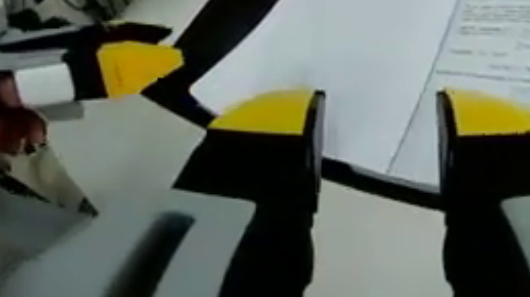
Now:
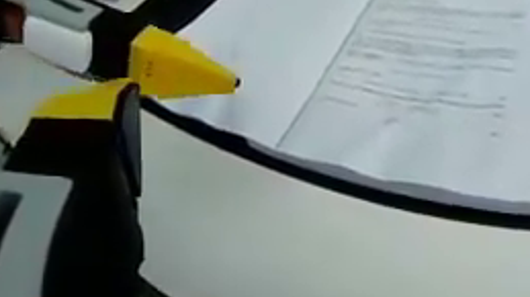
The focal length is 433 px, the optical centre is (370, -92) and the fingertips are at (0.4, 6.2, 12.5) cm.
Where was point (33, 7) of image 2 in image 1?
[19, 64]
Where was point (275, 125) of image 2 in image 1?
[383, 141]
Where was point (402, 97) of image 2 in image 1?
out of view
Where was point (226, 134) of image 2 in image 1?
[324, 160]
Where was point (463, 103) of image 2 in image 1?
out of view
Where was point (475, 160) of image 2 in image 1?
out of view
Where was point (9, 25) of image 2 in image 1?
[4, 94]
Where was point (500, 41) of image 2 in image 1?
out of view
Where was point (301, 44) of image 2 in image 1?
[398, 28]
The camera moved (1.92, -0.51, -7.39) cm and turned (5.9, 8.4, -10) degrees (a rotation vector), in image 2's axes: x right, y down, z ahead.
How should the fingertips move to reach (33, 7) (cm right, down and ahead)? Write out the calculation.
Match in image 1: (19, 64)
Lens distortion: too large to triangulate
Estimated depth ≈ 14.2 cm
Right of the camera ≈ -14.6 cm
Down from the camera ≈ 4.3 cm
Offset = (right, down, depth) − fingertips = (-14.6, 4.3, 14.2) − (0.4, 6.2, 12.5) = (-15.0, -1.9, 1.7) cm
Is that point where the fingertips would close? no
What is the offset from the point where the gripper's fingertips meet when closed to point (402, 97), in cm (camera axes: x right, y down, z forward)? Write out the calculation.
Match in image 1: out of view, so can't triangulate
Estimated depth ≈ 28.1 cm
Right of the camera ≈ 2.2 cm
Down from the camera ≈ 13.1 cm
Offset = (right, down, depth) − fingertips = (2.2, 13.1, 28.1) − (0.4, 6.2, 12.5) = (1.8, 6.9, 15.6) cm
Is that point where the fingertips would close? no
